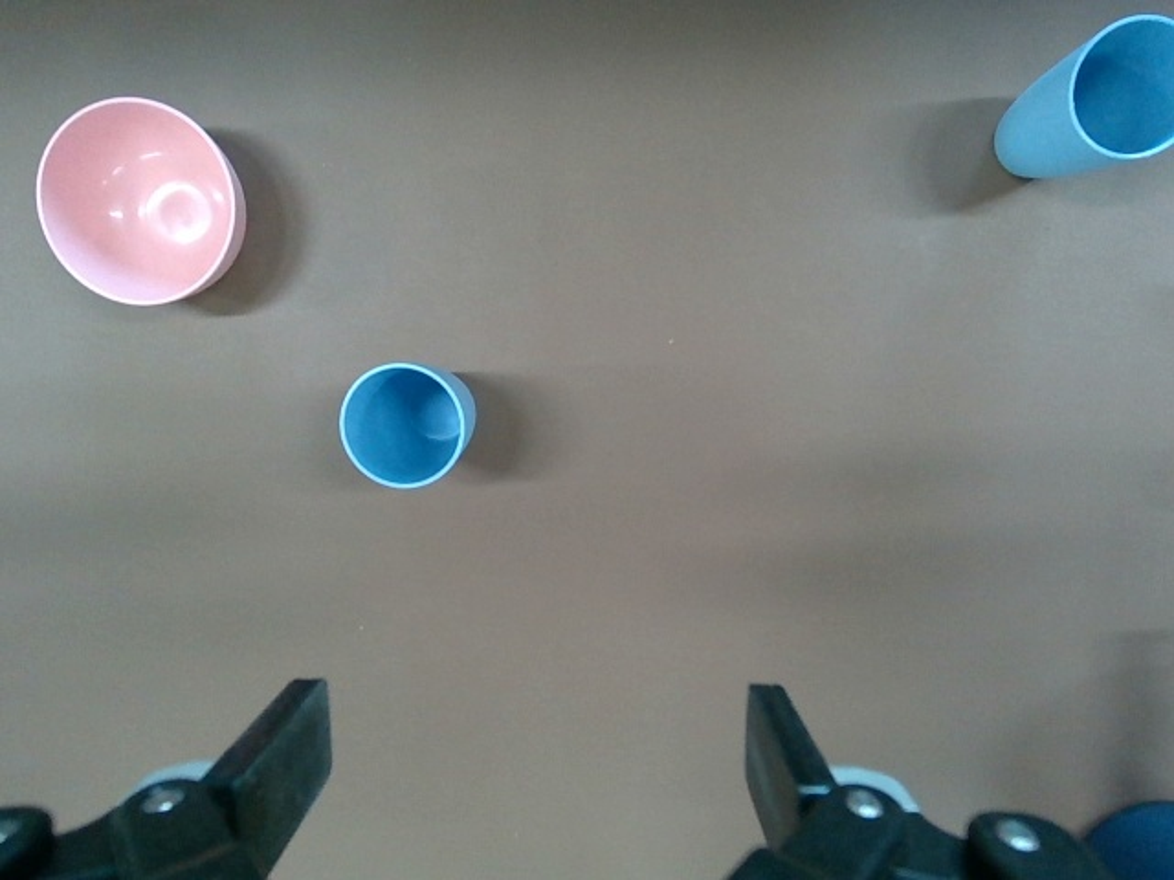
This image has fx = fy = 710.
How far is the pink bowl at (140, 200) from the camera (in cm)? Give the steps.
Actual size: about 13.3 cm
Edge pixels: (70, 271), (206, 135)
Size in pixels = sqrt((206 - 70)^2 + (271 - 135)^2) = 192 px
Distance = focal length * actual size / size in pixels = 710 * 13.3 / 192 = 49.2 cm
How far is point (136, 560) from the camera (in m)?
0.57
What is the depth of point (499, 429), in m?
0.55
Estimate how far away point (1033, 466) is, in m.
0.55
